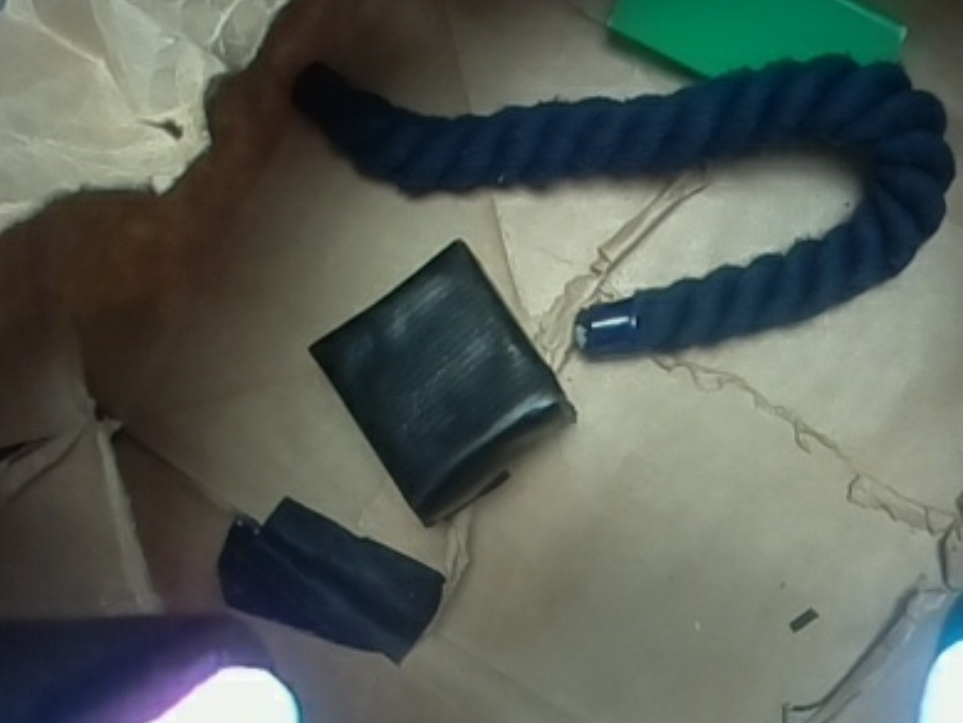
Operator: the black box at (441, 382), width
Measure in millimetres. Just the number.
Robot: 40
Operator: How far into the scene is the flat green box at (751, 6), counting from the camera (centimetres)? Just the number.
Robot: 17.3
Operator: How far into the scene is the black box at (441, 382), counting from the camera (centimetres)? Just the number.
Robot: 17.3
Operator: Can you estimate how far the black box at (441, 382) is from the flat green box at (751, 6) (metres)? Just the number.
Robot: 0.105
